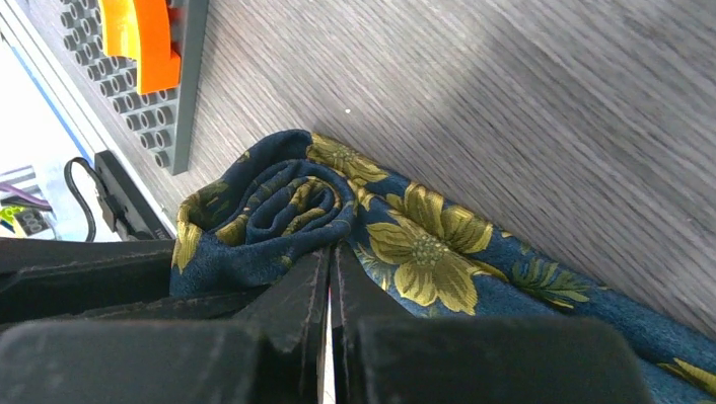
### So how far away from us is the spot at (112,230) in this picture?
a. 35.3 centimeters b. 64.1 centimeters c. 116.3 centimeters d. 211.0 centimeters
a. 35.3 centimeters

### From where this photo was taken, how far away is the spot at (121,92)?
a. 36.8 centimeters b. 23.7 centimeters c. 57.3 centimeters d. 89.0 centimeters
b. 23.7 centimeters

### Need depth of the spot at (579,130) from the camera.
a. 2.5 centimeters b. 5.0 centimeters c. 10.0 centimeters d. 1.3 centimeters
c. 10.0 centimeters

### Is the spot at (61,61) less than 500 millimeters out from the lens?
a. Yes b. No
a. Yes

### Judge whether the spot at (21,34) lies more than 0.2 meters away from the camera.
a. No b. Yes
b. Yes

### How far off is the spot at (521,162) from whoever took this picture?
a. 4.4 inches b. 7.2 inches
a. 4.4 inches

